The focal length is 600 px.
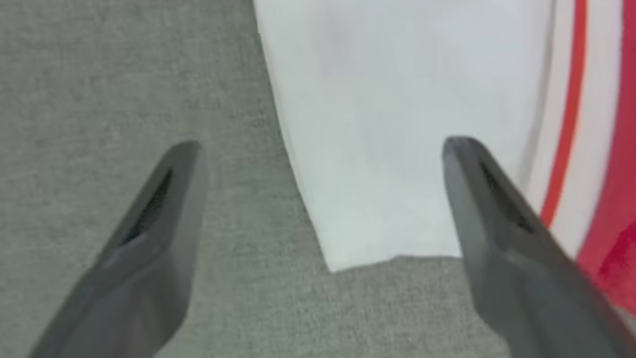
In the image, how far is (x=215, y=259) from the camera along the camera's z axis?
17.7 cm

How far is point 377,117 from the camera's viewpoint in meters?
0.155

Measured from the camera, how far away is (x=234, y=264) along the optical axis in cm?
17.7

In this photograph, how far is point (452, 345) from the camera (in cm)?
18.2

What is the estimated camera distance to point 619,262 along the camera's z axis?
157 millimetres

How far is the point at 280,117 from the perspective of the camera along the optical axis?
160 millimetres

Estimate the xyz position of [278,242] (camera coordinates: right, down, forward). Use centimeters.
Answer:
(-1.1, 1.7, 17.4)

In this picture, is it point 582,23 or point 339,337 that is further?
point 339,337

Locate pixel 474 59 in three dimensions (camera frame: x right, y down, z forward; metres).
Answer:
(0.039, -0.029, 0.145)

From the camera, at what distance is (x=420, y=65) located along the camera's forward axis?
14.7cm

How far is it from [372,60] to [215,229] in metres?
0.065

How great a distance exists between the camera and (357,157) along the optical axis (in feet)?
0.523

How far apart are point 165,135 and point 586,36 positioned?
0.372 ft

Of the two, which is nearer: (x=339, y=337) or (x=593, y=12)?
(x=593, y=12)

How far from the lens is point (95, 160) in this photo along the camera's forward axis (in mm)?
171

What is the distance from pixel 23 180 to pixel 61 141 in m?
0.016

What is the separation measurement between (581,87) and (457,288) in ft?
0.219

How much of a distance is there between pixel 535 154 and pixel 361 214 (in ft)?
0.156

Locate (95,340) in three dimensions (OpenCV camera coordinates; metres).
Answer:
(-0.025, 0.018, 0.072)
